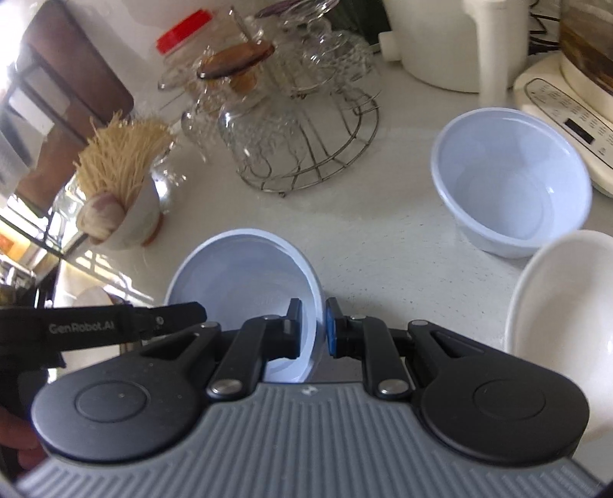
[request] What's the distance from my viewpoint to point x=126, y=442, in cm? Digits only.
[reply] 3.2
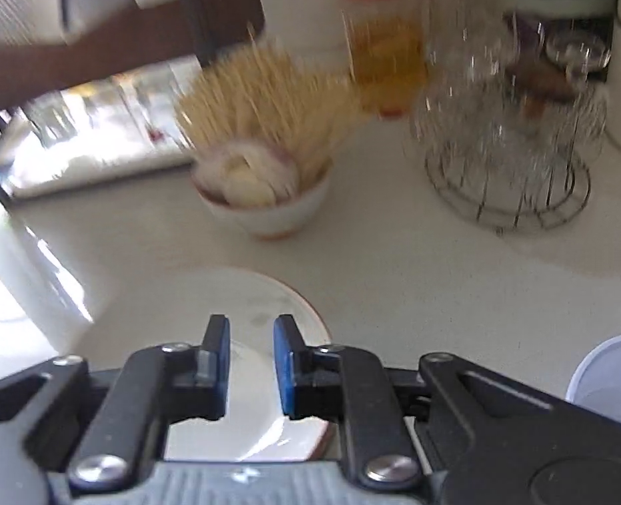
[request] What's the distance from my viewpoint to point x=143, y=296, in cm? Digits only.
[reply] 34.4
